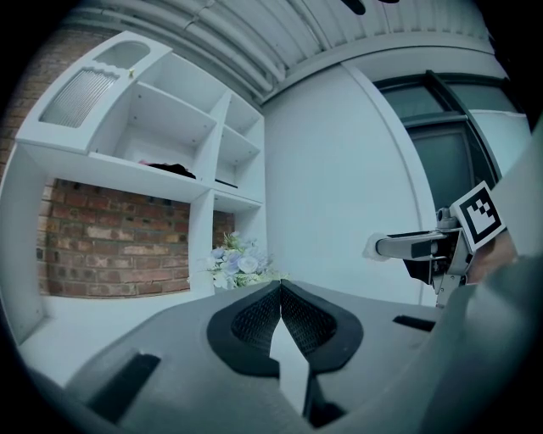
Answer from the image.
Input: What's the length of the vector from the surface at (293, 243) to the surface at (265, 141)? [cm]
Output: About 105 cm
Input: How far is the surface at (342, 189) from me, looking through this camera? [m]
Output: About 0.72 m
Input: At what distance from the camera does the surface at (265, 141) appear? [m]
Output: About 1.20 m
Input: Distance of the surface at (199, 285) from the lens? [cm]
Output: About 42 cm
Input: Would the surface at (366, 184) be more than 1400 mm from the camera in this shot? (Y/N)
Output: N
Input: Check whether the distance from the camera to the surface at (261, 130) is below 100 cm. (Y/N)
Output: Y
